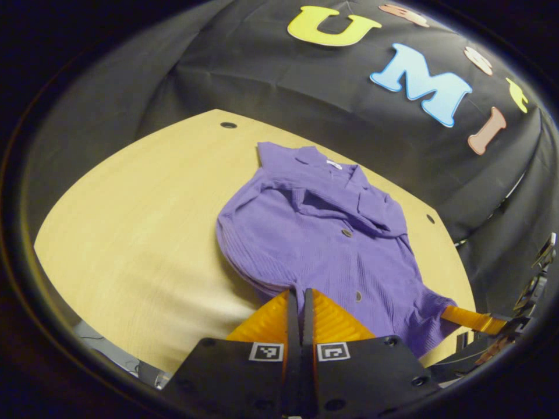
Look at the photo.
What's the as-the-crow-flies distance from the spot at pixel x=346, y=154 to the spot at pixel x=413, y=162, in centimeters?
30.5
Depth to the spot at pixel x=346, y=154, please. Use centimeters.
70.1
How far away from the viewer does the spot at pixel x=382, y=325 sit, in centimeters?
19.9
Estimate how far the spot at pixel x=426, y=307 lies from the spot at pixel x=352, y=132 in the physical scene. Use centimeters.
68.7
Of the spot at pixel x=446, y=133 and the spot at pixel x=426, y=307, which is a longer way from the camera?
spot at pixel x=446, y=133
